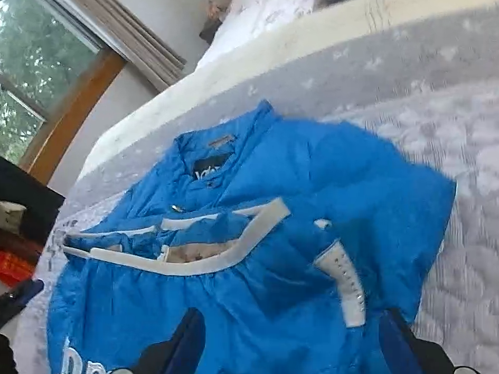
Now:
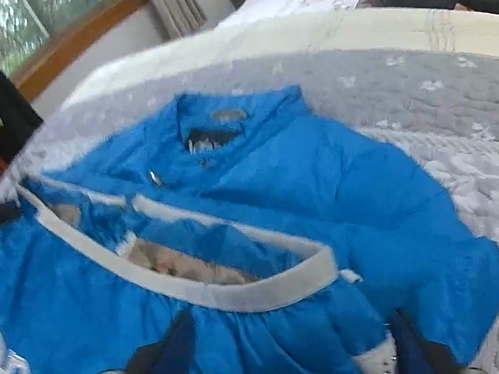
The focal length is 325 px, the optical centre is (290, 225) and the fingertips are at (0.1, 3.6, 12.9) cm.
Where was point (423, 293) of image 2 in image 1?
[376, 220]
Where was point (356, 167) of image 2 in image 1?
[320, 148]
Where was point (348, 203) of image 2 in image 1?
[319, 178]
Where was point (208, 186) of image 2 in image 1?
[217, 199]
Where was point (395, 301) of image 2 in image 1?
[355, 231]
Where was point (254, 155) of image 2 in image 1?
[245, 165]
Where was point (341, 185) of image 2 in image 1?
[312, 166]
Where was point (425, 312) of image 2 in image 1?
[381, 236]
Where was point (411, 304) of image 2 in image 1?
[367, 230]
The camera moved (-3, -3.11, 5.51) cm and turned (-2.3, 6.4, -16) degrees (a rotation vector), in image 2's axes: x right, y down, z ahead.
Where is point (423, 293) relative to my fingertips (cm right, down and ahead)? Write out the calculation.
Same point in image 1: (376, 220)
Lens distortion: too large to triangulate
Estimated depth ≈ 13.5 cm
Right of the camera ≈ 6.0 cm
Down from the camera ≈ 3.1 cm
From the fingertips = (right, down, depth) - fingertips = (6.0, 3.1, 13.5) - (0.1, 3.6, 12.9) = (5.9, -0.5, 0.6) cm
Between the fingers? no
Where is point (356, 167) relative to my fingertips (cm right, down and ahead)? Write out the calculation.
Same point in image 1: (320, 148)
Lens distortion: small
Corrected for the turn = (320, 148) rotated by (2.3, -6.4, 16) degrees = (306, 141)
Disparity in x = 306 - 356 = -50 px
Pixels from centre = 306 - 290 = 16 px
Depth = (focal length · move right - pixels from centre · move ahead) / disparity = (325 · (-3) - 16 · 5.51) / (-50) = (-975 - 88.16) / (-50) = -1063.16 / (-50) = 21.3 cm
Right of the camera ≈ 4.4 cm
Down from the camera ≈ -3.9 cm
From the fingertips = (right, down, depth) - fingertips = (4.4, -3.9, 21.3) - (0.1, 3.6, 12.9) = (4.3, -7.5, 8.4) cm
Between the fingers? no
